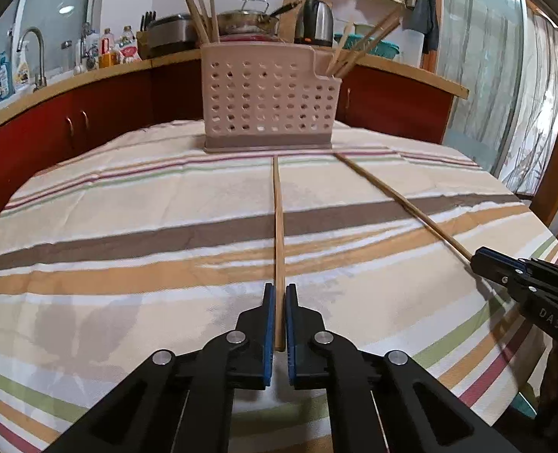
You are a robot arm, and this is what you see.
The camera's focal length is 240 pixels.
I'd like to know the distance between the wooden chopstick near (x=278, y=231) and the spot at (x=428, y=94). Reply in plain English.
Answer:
The distance is about 70.4 cm.
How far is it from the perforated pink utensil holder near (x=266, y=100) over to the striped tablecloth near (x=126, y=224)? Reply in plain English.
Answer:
That's roughly 21.3 cm.
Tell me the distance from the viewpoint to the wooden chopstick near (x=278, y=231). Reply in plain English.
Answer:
The wooden chopstick near (x=278, y=231) sits about 17.4 cm away.
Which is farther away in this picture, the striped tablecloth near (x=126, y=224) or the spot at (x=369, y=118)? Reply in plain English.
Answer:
The spot at (x=369, y=118), it's more distant.
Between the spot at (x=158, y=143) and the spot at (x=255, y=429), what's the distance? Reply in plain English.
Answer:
38.3 cm or so.
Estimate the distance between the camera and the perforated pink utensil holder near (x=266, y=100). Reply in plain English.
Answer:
The depth is 26.5 cm.
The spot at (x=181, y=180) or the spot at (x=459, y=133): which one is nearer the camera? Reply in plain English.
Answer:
I'd say the spot at (x=181, y=180).
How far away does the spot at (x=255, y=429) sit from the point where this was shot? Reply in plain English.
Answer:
About 7.6 cm.
